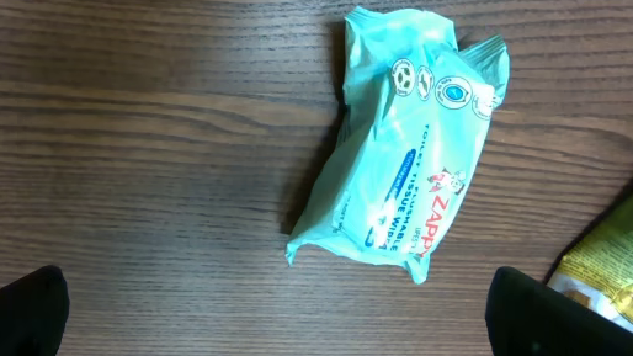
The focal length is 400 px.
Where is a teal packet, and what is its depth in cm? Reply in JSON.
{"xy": [425, 90], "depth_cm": 15.8}
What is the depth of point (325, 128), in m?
0.195
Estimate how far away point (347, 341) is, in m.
0.235
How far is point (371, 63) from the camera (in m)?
0.165
